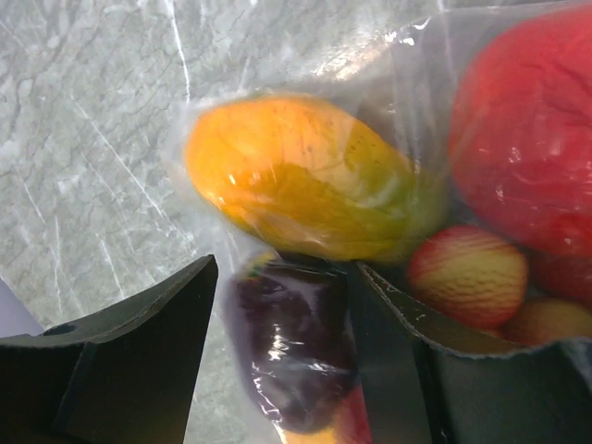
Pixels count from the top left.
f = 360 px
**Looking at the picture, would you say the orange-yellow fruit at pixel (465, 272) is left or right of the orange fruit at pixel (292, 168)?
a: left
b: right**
b

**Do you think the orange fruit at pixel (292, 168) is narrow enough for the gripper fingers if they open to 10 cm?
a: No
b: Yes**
b

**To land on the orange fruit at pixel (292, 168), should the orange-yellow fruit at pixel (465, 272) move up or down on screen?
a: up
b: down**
a

